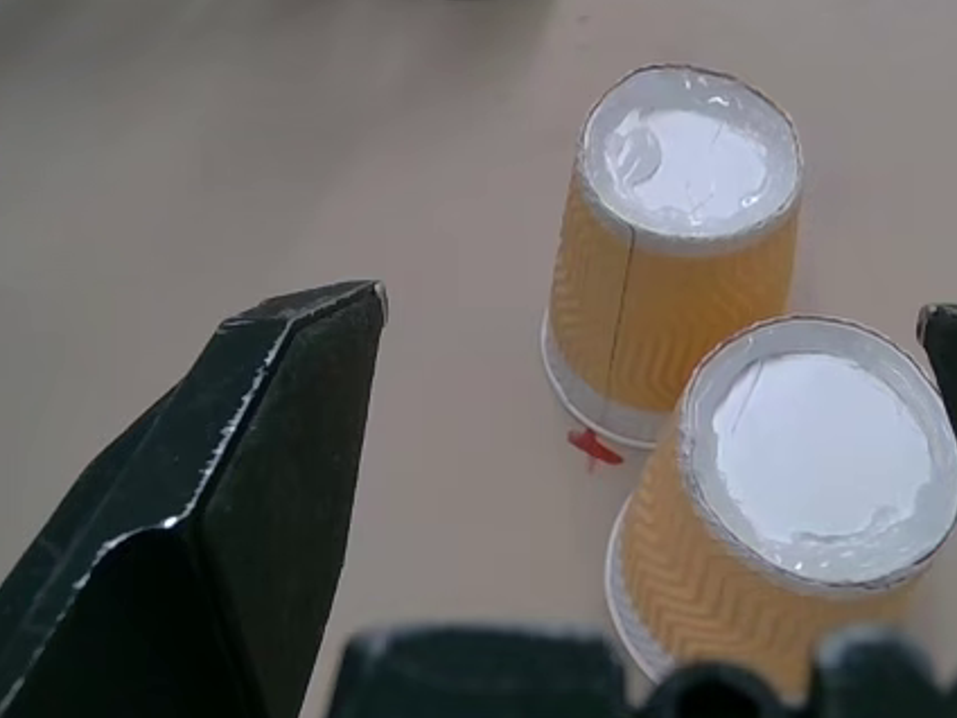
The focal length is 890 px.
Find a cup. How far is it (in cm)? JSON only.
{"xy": [680, 215], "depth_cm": 19.9}
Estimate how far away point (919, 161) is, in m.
0.322
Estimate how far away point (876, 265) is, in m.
0.294
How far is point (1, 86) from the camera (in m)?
0.337
